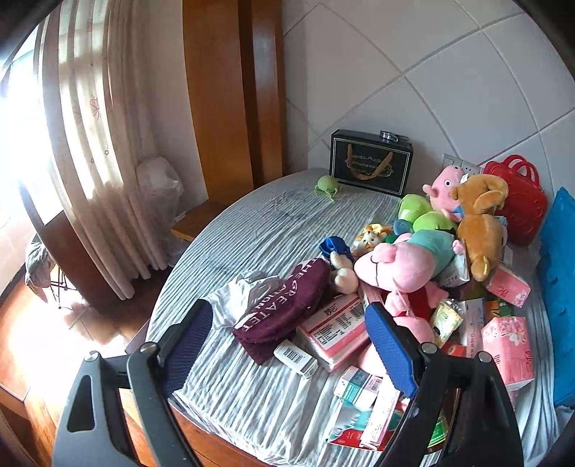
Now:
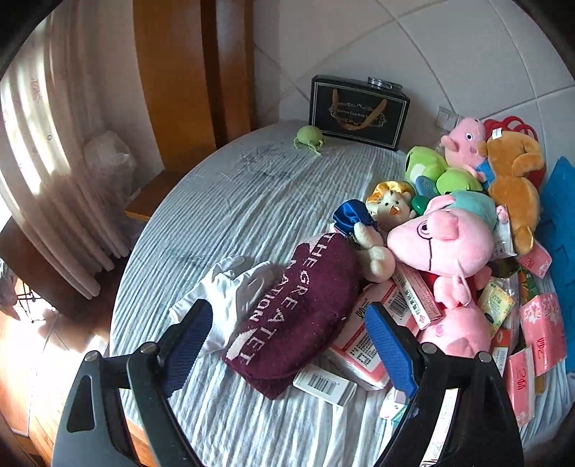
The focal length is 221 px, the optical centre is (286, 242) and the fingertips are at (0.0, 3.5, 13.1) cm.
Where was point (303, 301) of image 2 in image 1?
[290, 299]
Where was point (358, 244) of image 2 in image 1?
[332, 266]
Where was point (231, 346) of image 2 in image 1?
[239, 322]
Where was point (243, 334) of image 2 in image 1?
[248, 315]
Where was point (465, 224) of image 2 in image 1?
[402, 252]
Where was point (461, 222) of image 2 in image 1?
[399, 250]
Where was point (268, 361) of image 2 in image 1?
[259, 330]
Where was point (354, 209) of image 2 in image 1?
[334, 242]
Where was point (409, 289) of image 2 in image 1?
[365, 300]
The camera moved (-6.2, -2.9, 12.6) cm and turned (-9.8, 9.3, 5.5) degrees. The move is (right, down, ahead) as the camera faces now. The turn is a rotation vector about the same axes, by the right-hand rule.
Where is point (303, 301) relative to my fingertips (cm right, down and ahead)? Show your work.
Same point in image 1: (290, 299)
Lens distortion: small
Without the rotation = (290, 299) rotated by (9.8, -9.3, -5.5) degrees = (258, 261)
Shift in x = 258 - 303 = -45 px
Pixels from centre = 258 - 286 = -28 px
Depth = (focal length * move right - pixels from centre * move ahead) / shift = (221 * (-6.2) - (-28) * 12.6) / (-45) = (-1370.2 - (-352.8)) / (-45) = -1017.4 / (-45) = 22.6 cm
Right of the camera = (x - centre x) * depth / focal length = (303 - 286) * 22.6 / 221 = 1.7 cm
Down from the camera = (y - centre y) * depth / focal length = (301 - 242) * 22.6 / 221 = 6.0 cm
Offset = (right, down, depth) - fingertips = (1.7, 6.0, 22.6) - (0.0, 3.5, 13.1) = (1.7, 2.5, 9.5) cm
Between the fingers? no
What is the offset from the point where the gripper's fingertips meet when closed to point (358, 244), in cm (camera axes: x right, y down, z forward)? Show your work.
Same point in image 1: (332, 266)
Lens distortion: small
Without the rotation = (332, 266) rotated by (9.8, -9.3, -5.5) degrees = (296, 225)
Shift in x = 296 - 358 = -62 px
Pixels from centre = 296 - 286 = 10 px
Depth = (focal length * move right - pixels from centre * move ahead) / shift = (221 * (-6.2) - 10 * 12.6) / (-62) = (-1370.2 - 126) / (-62) = -1496.2 / (-62) = 24.1 cm
Right of the camera: about 8.2 cm
Down from the camera: about 0.2 cm
Offset = (right, down, depth) - fingertips = (8.2, 0.2, 24.1) - (0.0, 3.5, 13.1) = (8.2, -3.3, 11.0) cm
Between the fingers? no
